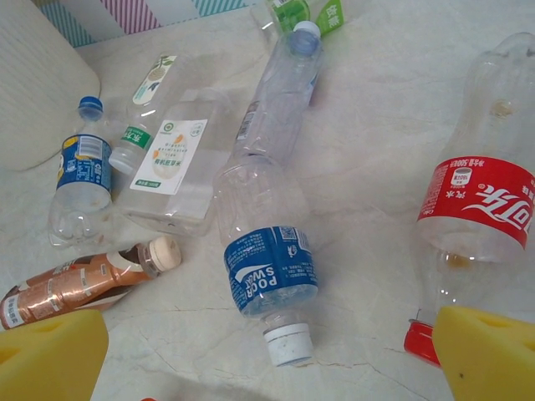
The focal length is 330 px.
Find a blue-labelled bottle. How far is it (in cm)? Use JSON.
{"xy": [261, 205], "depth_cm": 26.1}
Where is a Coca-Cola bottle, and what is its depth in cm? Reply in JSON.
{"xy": [474, 219], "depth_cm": 19.0}
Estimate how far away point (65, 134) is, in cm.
49.4
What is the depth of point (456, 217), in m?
0.20
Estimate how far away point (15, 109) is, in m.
0.43
